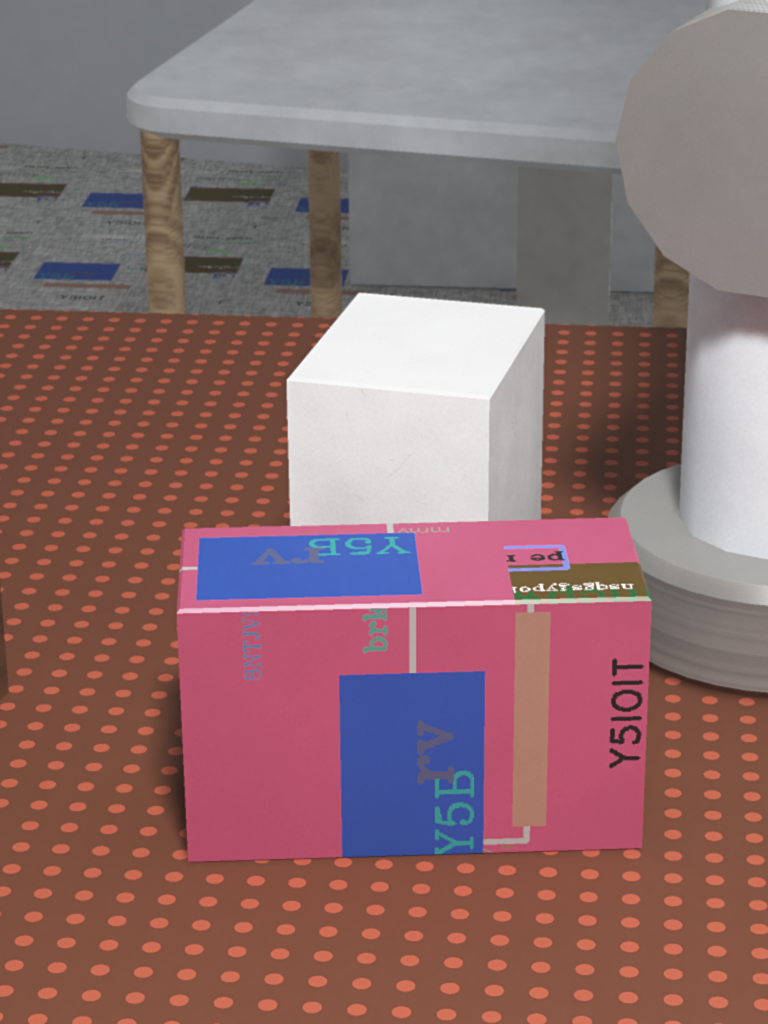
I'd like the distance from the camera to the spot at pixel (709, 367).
71.6 centimetres
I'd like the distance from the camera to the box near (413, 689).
63.0 centimetres
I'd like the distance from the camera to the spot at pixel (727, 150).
67.0 centimetres
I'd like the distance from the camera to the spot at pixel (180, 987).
60.0 centimetres
